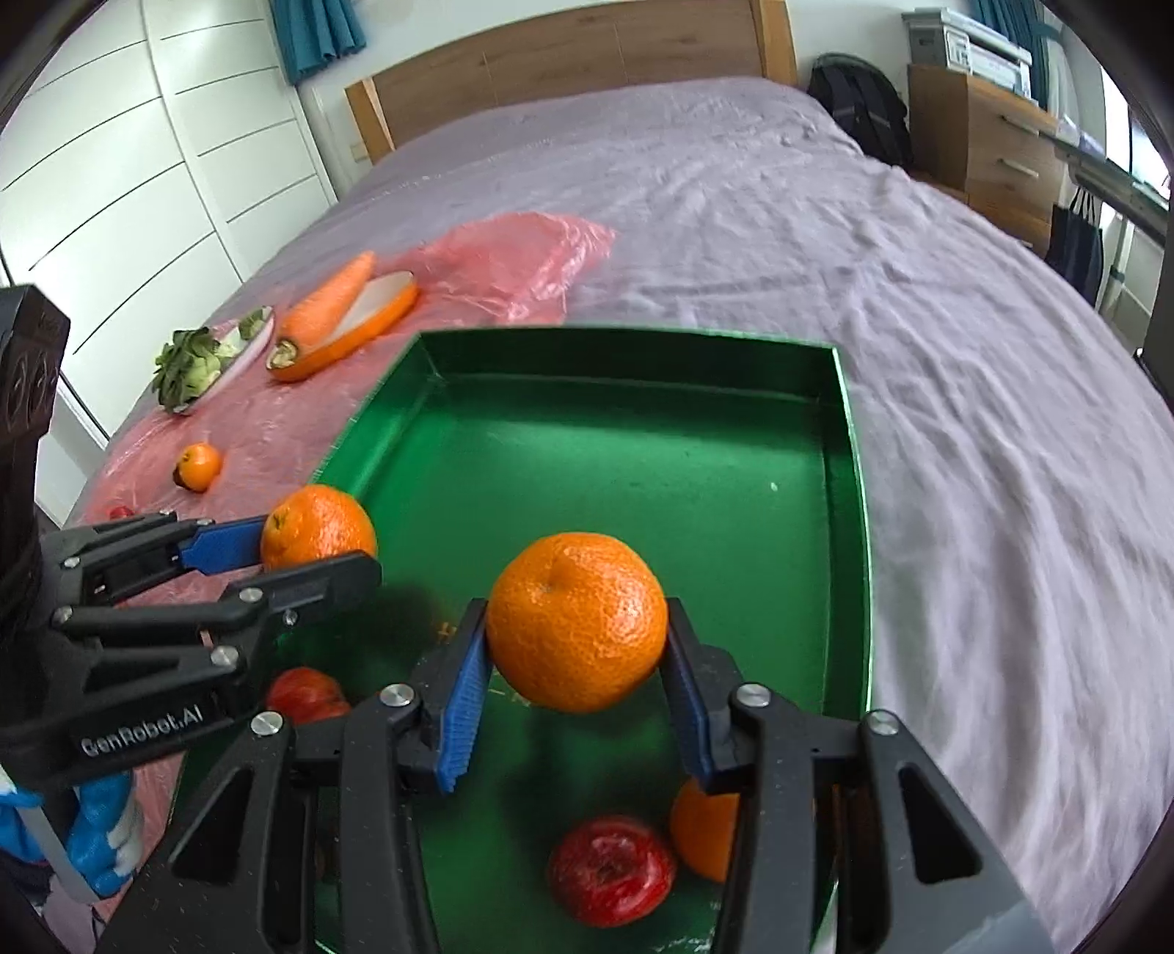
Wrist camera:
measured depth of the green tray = 7 inches
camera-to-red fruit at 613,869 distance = 3 inches
